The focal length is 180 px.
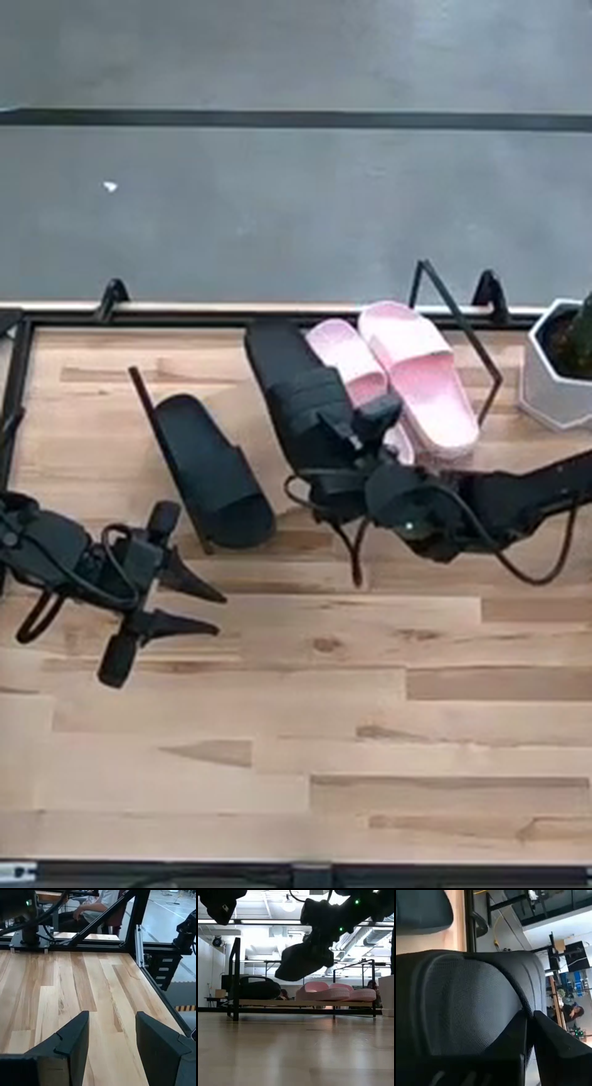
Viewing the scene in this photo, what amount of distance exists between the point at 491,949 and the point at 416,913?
2.864m

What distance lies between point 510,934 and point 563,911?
7.152 feet

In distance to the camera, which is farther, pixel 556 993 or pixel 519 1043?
pixel 556 993

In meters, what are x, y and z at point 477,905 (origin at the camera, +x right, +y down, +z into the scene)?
(-0.247, -1.304, 2.823)

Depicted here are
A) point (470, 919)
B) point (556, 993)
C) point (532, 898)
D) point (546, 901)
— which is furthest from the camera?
point (546, 901)

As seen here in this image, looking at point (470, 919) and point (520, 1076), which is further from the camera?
point (470, 919)

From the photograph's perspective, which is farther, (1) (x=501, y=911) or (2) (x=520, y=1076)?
(1) (x=501, y=911)

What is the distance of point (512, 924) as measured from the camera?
4617 millimetres

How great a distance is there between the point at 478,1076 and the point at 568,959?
11.009 ft

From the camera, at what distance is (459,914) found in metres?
0.462

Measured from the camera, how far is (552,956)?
3071 mm

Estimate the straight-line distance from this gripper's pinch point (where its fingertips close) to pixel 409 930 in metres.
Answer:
0.145

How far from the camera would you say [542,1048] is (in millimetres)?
75

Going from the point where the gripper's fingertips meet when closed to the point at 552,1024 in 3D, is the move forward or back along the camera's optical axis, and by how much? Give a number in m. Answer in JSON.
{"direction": "back", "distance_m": 0.026}

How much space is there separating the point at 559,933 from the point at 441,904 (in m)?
5.709

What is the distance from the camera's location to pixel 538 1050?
81mm

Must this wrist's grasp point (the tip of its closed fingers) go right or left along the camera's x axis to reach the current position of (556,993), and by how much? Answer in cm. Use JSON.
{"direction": "right", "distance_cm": 107.0}

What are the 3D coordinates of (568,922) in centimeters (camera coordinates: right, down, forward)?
(223.9, -196.8, 503.6)

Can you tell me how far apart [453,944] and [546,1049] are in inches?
14.80

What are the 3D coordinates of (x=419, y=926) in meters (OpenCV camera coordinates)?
(-0.074, -0.061, 0.185)

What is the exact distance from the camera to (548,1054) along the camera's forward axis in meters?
0.067

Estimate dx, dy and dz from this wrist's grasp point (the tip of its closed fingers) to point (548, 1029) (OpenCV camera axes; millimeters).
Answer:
(1, 0, -32)

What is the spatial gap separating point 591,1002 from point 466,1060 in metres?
4.537

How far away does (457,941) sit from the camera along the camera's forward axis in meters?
0.423

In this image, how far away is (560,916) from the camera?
5.134 metres

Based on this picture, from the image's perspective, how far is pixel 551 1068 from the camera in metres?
0.064

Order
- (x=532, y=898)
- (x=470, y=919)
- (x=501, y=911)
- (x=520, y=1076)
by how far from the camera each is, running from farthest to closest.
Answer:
(x=501, y=911), (x=532, y=898), (x=470, y=919), (x=520, y=1076)
